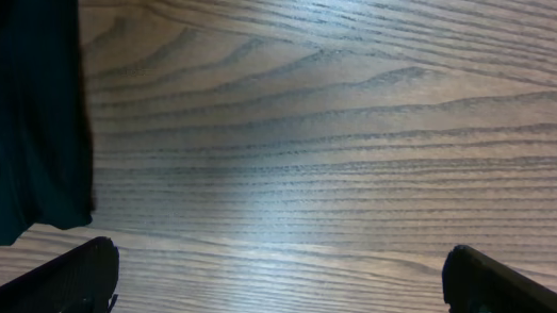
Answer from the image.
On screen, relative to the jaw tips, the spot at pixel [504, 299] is lower.
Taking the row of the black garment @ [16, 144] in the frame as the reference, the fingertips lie below it.
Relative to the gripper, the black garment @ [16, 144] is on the left.
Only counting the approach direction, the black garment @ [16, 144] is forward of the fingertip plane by 0.06 m.
